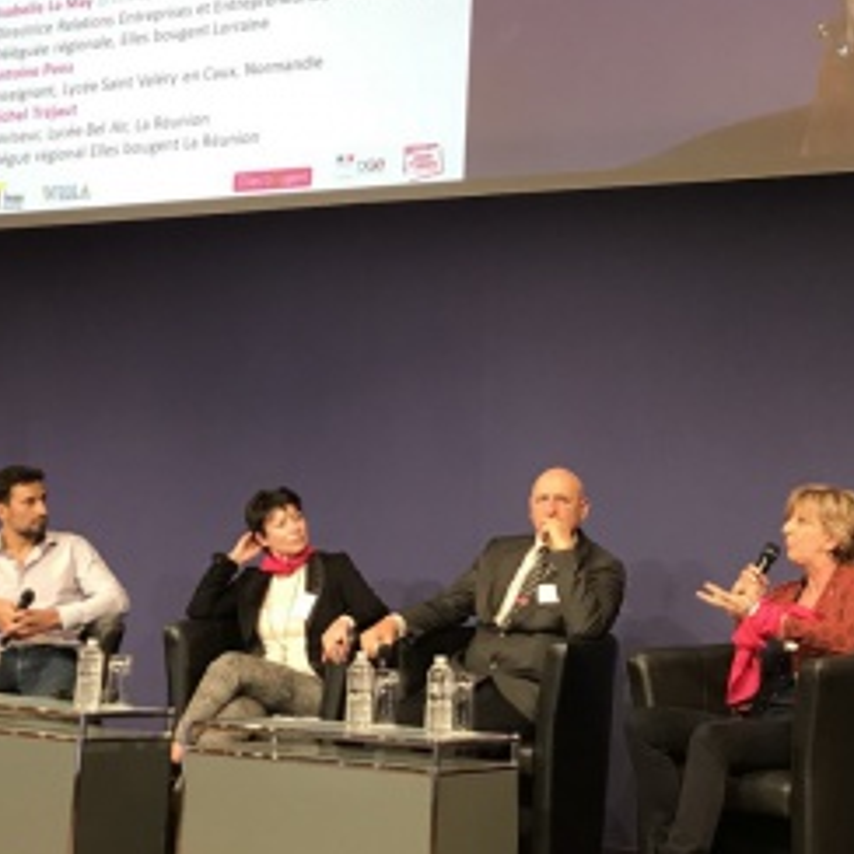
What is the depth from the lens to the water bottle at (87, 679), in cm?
391.4
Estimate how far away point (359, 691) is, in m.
3.654
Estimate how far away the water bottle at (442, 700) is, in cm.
352.3
